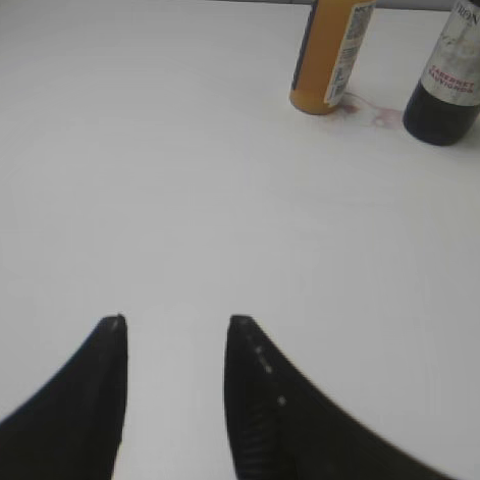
Do I correct left or right to get aligned with the bottle near (339, 18)?
right
Up or down from the gripper's aim in the wrist cam: how far to the bottle near (339, 18) (mm)? A rough figure will do.
up by 83 millimetres
How far is the bottle near (339, 18) in front of your fingers, counting only the direction they point (mm)? A rough figure will do.
358 millimetres
